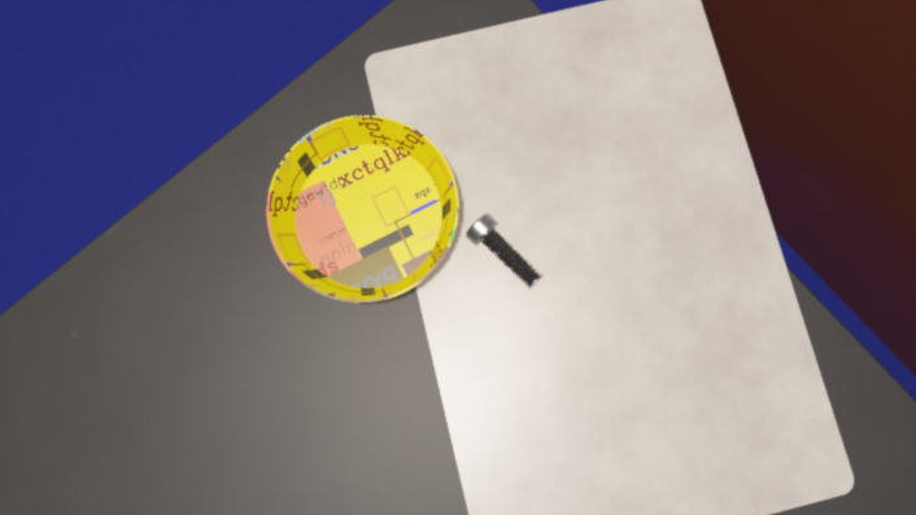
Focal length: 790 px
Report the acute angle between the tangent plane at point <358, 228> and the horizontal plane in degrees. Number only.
0
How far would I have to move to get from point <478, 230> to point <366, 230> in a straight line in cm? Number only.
9
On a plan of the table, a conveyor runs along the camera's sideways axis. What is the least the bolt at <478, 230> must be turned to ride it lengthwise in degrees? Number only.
45
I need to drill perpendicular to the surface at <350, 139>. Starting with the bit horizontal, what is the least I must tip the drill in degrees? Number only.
23
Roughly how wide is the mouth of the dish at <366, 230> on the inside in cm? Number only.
14
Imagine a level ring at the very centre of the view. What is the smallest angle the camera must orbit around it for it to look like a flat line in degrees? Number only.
81
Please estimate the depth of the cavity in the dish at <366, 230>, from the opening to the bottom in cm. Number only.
3
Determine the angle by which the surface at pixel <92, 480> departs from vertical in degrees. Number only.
90
